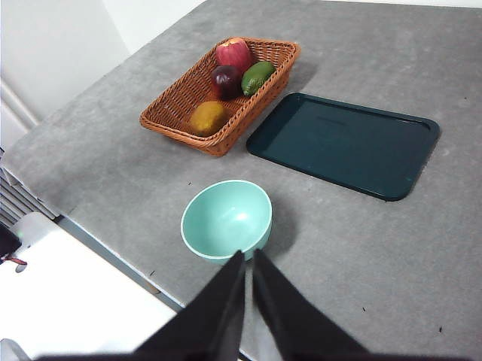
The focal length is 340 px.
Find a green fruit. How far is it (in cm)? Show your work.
Position in the image: (257, 77)
Edges: (242, 91), (269, 61)
Span in the image = √((269 − 242)² + (91 − 61)²) = 40 px
True span ≈ 7.5 cm
Depth = focal length × true span / span in the image = 340 × 7.5 / 40 = 63.8 cm
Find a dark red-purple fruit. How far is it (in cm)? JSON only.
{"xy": [224, 79], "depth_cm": 62.6}
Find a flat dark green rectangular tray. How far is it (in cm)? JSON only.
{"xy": [343, 144], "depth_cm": 52.9}
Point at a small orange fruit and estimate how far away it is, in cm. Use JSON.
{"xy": [207, 117], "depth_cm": 57.9}
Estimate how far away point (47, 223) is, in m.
0.58
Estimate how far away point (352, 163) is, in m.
0.50
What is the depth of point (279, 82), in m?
0.63
